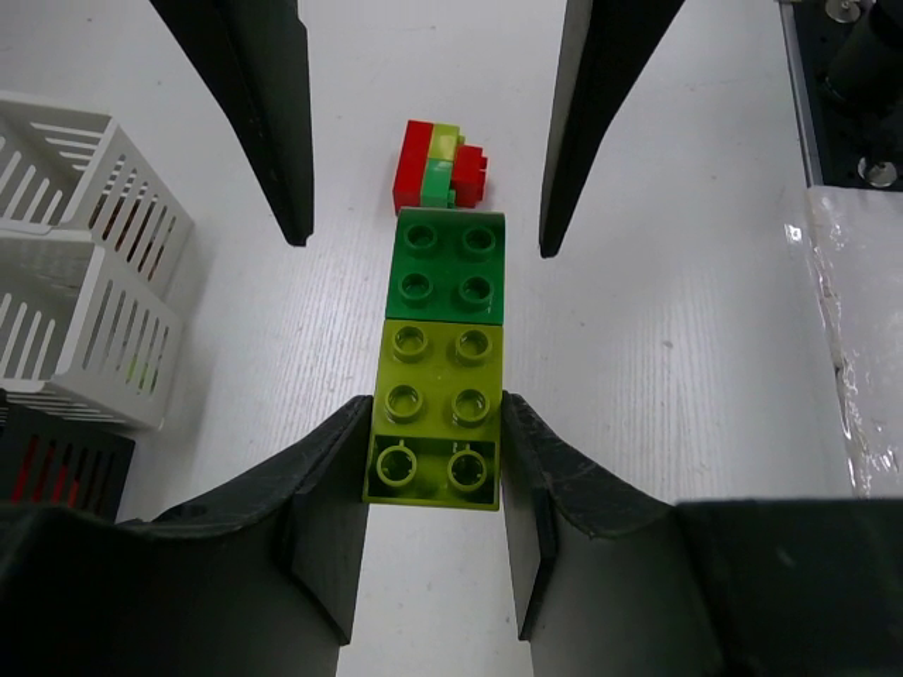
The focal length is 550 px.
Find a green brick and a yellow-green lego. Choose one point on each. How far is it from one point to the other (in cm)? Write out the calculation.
Green brick: at (446, 278), depth ≈ 14.8 cm
Yellow-green lego: at (446, 137), depth ≈ 39.6 cm
Difference in the image plane ≈ 13.2 cm
Depth difference = 39.6 - 14.8 = 24.8 cm
Total distance = √(difference in the image plane² + depth difference²) = √(13.2² + 24.8²) = 28.1 cm
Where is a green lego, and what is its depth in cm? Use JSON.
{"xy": [438, 193], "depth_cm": 38.1}
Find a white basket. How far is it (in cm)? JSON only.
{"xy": [74, 144], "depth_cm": 33.8}
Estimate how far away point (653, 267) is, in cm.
40.1
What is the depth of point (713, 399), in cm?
36.7
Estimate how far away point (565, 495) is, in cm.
8.0
